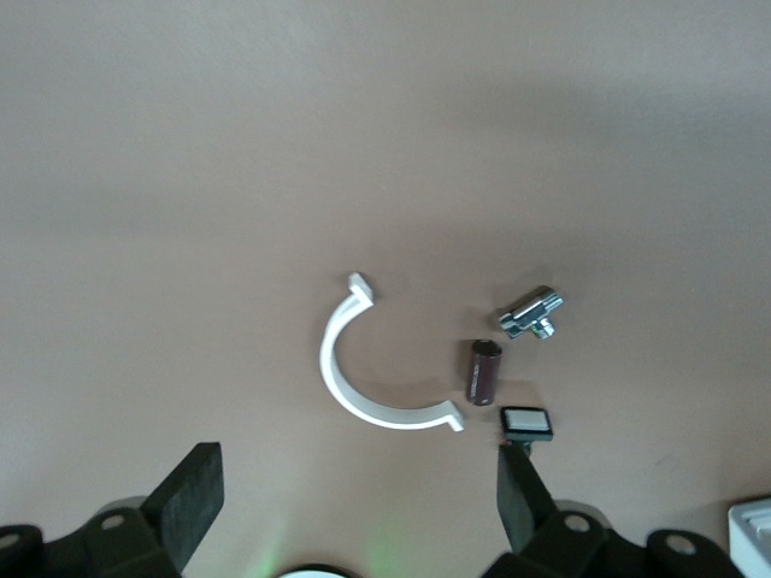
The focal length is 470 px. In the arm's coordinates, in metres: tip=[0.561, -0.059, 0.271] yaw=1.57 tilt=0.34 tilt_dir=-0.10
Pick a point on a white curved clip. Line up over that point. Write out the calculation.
White curved clip: at (394, 418)
Going straight down, the gripper lands at: (387, 235)
Gap right in the picture ~ 0.004 m
Gap up in the picture ~ -0.198 m
Picture right, in the arm's axes = (cos(yaw), sin(yaw)) = (cos(1.57), sin(1.57)) = (0.001, 1.000)
Picture up, in the arm's axes = (-sin(yaw), cos(yaw)) = (-1.000, 0.001)
Move = gap right * picture right + gap up * picture up = 0.004 * (0.001, 1.000) + (-0.198) * (-1.000, 0.001) = (0.198, 0.004) m
Goal = tip + move = (0.561, -0.059) + (0.198, 0.004) = (0.759, -0.055) m
Distance to move = sqrt(0.198**2 + 0.004**2) = 0.198 m
Already lined up (within 0.02 m)? 0.198 >= 0.02, so no
